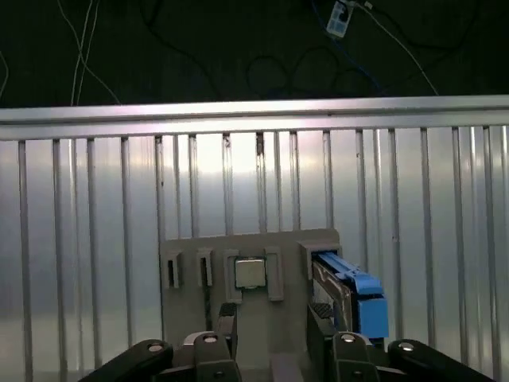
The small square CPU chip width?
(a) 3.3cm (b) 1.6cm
a
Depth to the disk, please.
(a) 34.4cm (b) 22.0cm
b
